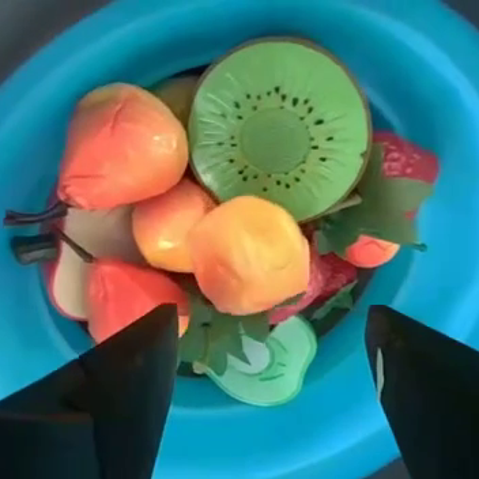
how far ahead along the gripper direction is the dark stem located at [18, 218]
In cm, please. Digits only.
1.8
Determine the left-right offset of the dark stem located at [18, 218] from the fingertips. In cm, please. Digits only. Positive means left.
6.8
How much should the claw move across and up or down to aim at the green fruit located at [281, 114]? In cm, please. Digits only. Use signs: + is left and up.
(-0.1, 4.8)
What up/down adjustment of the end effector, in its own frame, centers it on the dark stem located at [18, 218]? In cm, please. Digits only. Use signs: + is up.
2.1
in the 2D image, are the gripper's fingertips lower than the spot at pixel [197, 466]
no
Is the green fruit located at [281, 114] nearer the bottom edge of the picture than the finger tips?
no
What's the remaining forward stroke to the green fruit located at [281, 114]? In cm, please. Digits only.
1.7
